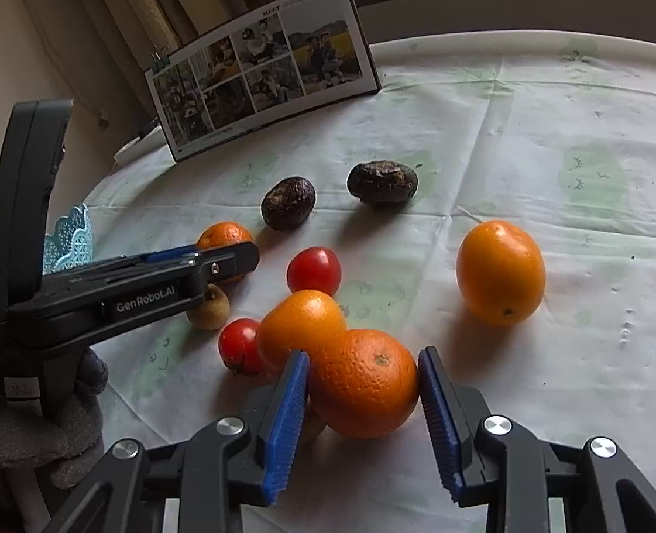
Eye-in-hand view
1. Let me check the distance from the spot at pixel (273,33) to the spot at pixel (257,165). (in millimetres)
Going straight from the spot at pixel (273,33) to the spot at pixel (257,165) covers 164 mm.
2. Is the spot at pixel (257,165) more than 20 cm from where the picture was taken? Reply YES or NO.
YES.
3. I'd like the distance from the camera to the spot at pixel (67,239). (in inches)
The spot at pixel (67,239) sits 14.7 in from the camera.
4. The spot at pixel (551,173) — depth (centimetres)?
The camera is separated from the spot at pixel (551,173) by 17.9 cm.
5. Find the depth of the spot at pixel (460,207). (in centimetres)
The z-distance from the camera to the spot at pixel (460,207) is 19.1 cm.
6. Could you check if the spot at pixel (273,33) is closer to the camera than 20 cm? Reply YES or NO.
NO.
